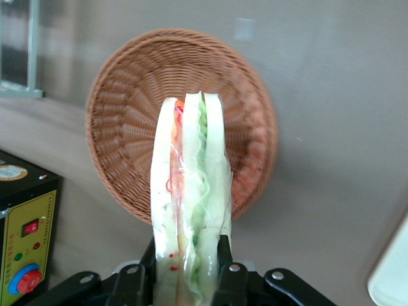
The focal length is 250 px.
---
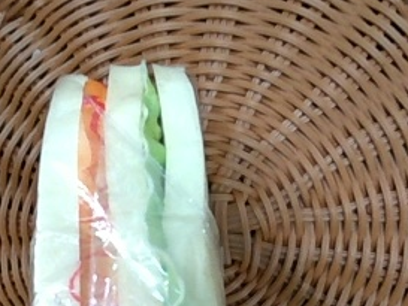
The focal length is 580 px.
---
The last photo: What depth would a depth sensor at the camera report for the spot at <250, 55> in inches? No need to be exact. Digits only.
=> 9
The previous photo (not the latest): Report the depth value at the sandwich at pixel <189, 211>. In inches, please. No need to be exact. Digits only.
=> 5
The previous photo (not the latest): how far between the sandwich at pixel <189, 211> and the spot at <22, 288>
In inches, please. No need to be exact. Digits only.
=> 23
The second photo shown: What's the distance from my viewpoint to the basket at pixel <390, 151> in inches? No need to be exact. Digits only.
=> 9
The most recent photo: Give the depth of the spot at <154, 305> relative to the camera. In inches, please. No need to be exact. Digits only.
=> 6
